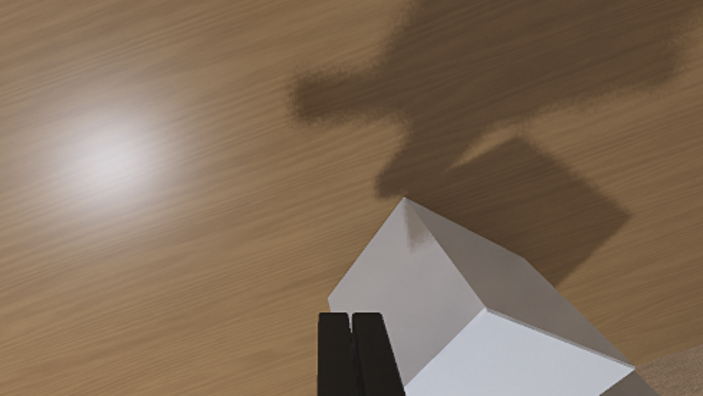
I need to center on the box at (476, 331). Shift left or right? Right
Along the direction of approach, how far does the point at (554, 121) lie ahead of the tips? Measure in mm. Around 56 millimeters
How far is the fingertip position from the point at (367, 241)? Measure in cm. Around 6.1 centimeters
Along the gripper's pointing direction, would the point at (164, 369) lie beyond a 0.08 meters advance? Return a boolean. False
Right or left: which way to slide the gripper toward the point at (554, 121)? Right
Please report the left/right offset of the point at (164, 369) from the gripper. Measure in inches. Left by 3.8 inches
